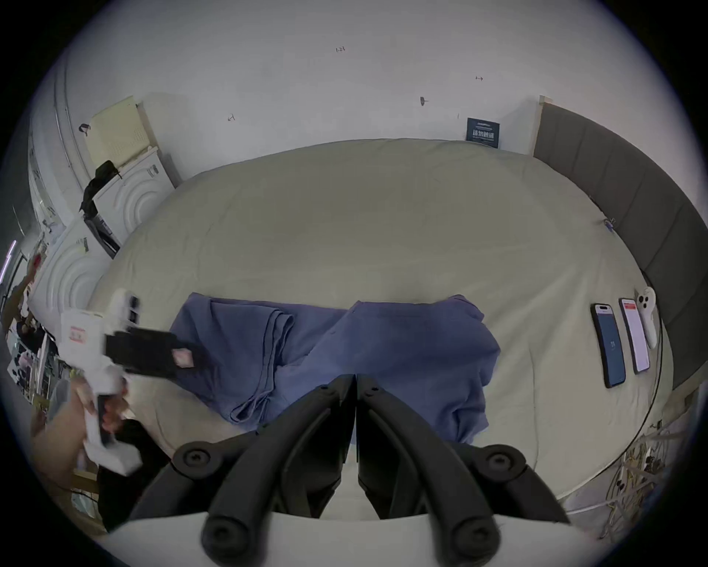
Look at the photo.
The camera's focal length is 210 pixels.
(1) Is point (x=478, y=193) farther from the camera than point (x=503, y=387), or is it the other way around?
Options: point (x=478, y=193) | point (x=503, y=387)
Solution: point (x=478, y=193)
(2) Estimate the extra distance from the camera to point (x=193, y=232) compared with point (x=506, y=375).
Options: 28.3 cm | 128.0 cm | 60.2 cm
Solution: 28.3 cm
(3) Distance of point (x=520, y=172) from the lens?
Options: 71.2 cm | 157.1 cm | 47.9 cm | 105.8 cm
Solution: 47.9 cm
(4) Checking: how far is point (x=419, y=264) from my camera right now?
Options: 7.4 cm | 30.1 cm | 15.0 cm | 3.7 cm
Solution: 30.1 cm
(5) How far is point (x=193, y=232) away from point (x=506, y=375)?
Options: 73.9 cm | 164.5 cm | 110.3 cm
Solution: 73.9 cm
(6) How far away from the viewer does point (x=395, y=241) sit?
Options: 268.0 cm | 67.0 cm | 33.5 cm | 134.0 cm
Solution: 33.5 cm
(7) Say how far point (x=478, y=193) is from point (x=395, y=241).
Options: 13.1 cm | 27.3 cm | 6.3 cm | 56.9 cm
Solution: 27.3 cm
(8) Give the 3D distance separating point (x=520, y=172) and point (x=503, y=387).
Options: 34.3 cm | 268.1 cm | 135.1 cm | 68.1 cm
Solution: 68.1 cm
